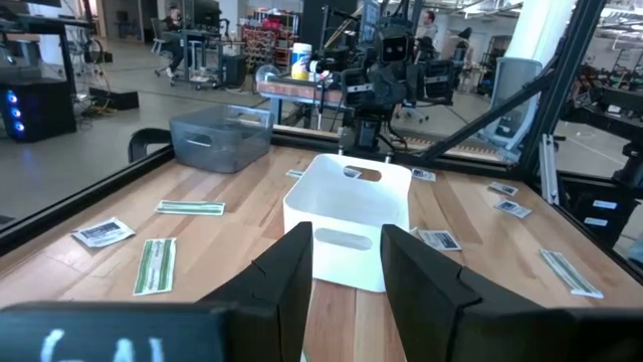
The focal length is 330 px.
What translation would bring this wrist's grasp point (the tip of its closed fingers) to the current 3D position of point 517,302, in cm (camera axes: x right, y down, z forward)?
(2.6, 0.3, -5.0)

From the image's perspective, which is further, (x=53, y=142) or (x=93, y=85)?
(x=93, y=85)

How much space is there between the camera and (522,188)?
2.248 ft

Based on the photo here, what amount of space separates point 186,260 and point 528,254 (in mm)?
445

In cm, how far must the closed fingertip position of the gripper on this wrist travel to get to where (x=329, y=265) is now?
23.8

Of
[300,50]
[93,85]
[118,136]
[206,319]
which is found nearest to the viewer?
[206,319]

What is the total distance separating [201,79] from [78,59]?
1498 millimetres

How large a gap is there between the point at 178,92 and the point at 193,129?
4.397 meters

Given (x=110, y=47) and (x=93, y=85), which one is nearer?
(x=93, y=85)

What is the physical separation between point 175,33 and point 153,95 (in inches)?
34.81

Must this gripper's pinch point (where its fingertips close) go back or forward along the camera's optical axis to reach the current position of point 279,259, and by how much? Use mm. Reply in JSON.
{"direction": "back", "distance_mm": 34}

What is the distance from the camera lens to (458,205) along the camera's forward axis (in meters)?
0.573

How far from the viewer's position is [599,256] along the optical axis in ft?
1.514

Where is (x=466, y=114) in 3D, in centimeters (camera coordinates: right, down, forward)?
(160.5, -79.3, 363.8)

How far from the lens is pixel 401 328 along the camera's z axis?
8.8 cm

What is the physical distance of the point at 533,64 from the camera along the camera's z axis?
102.75 inches

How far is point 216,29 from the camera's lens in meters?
4.300

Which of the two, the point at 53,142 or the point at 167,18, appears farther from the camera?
the point at 167,18

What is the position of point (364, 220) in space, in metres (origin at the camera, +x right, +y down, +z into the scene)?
(0.059, 0.052, 0.473)

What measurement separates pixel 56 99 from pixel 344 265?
383.9 cm

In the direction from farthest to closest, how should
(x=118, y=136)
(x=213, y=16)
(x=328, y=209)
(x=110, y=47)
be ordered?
1. (x=110, y=47)
2. (x=213, y=16)
3. (x=118, y=136)
4. (x=328, y=209)

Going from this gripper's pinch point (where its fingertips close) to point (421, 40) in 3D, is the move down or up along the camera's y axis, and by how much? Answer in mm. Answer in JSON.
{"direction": "up", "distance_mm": 271}

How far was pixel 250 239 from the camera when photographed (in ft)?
1.345

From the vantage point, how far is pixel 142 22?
4.588 m

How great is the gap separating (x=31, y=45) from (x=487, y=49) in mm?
4973

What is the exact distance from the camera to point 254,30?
13.842ft

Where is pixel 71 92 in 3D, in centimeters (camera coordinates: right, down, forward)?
(-265.9, -98.0, 340.1)
